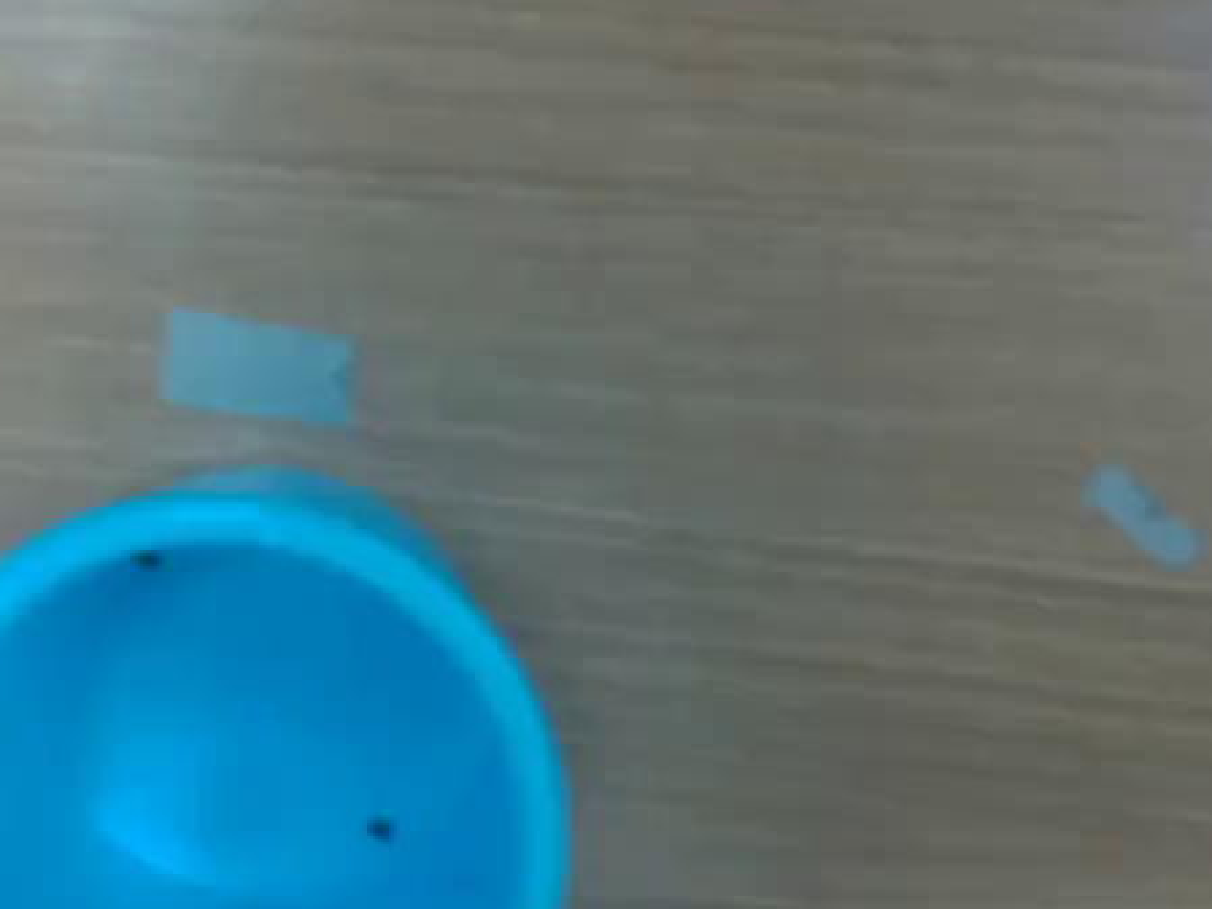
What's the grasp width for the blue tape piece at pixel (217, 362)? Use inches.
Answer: Close to 0.6 inches.
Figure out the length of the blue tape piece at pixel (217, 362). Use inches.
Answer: I make the blue tape piece at pixel (217, 362) about 1.4 inches.
